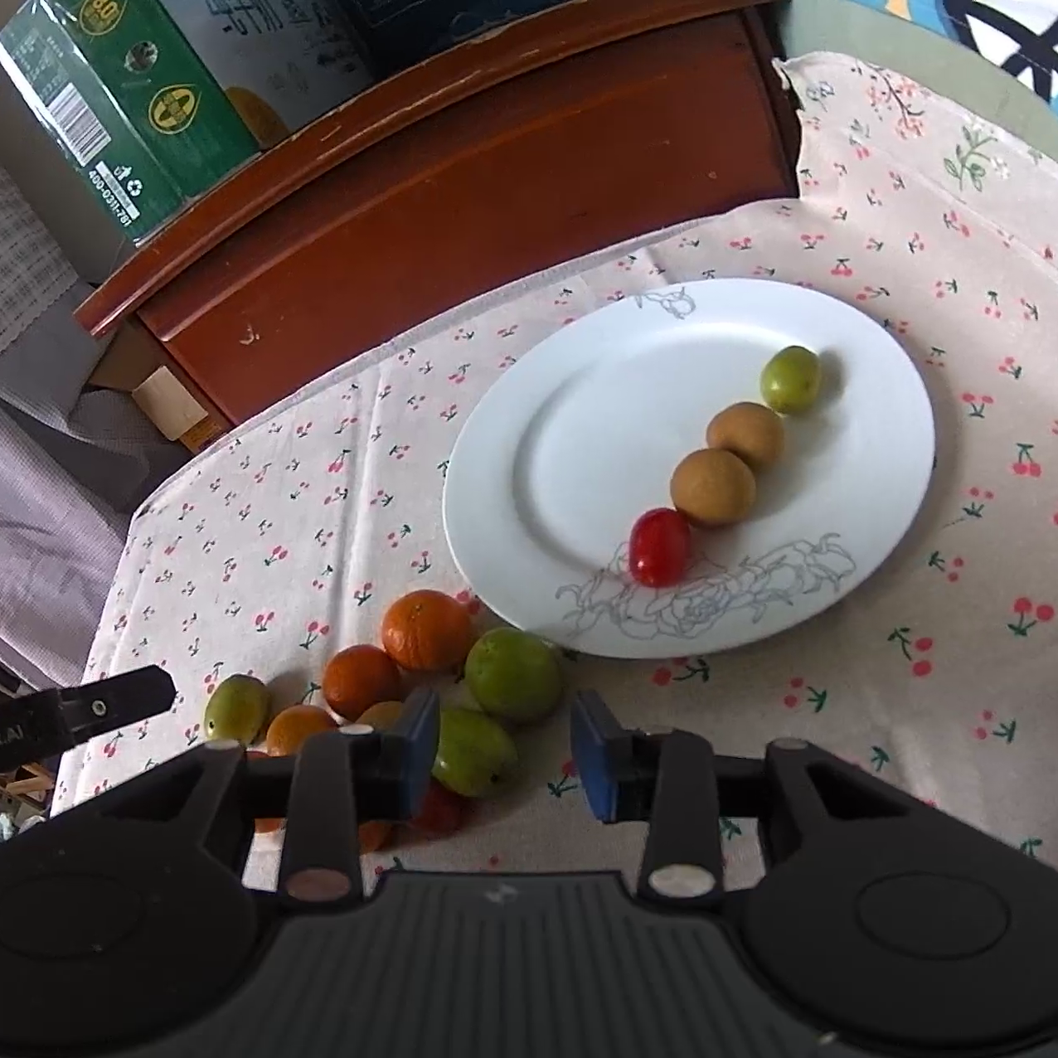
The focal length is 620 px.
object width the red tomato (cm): 2
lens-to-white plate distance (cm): 26
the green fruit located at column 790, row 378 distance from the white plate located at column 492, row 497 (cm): 13
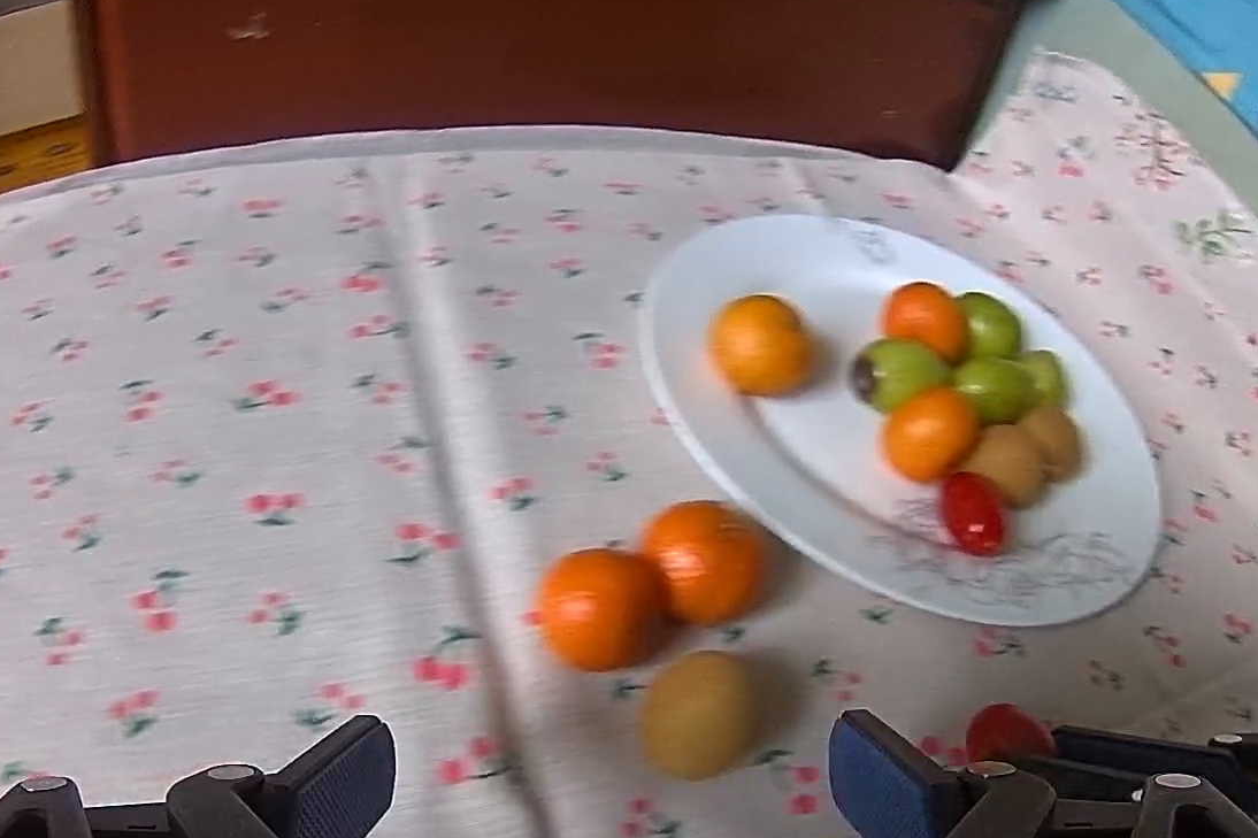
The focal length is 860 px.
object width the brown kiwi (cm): 3
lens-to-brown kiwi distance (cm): 18
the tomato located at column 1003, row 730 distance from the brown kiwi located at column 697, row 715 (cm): 7
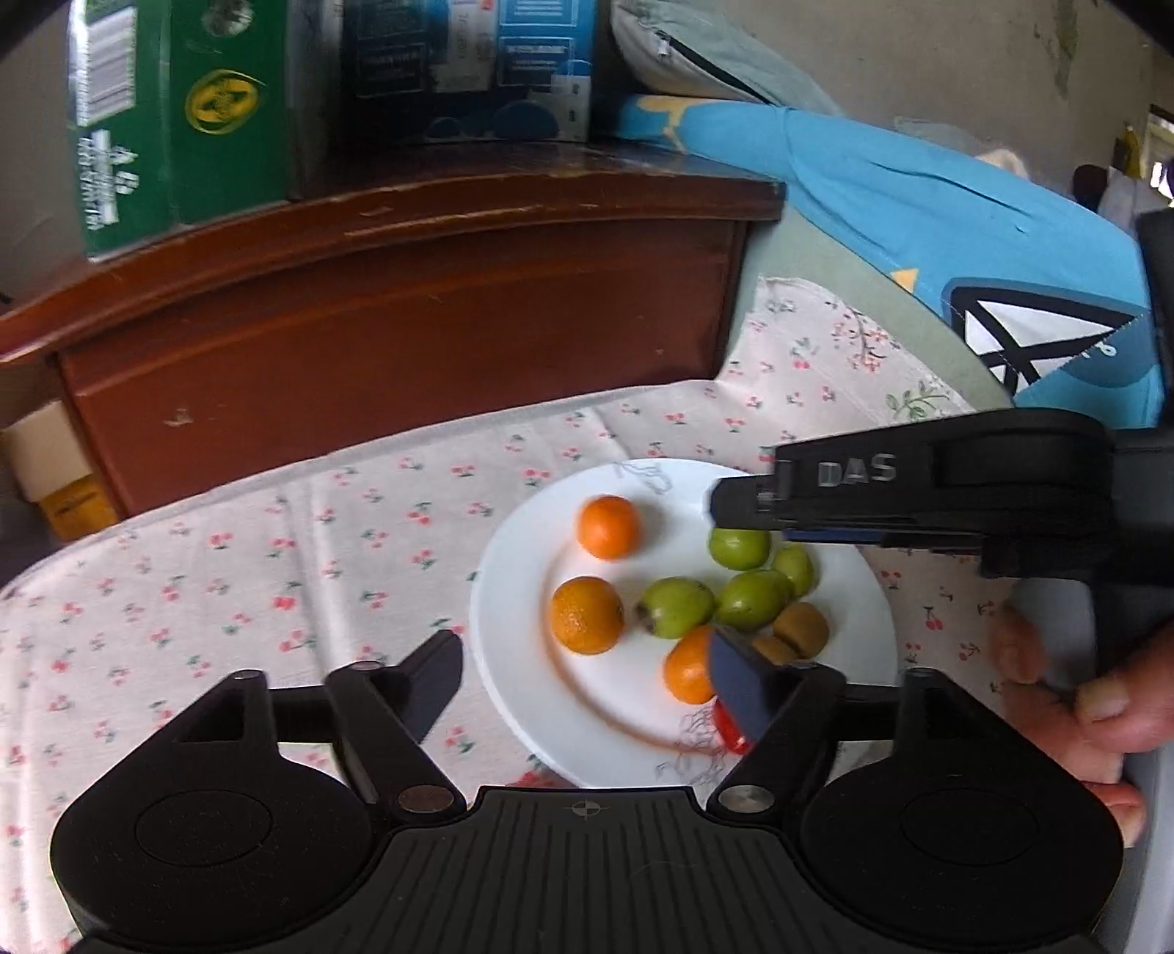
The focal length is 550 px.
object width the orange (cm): 3
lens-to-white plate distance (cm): 26
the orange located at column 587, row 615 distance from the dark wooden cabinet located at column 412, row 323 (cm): 18
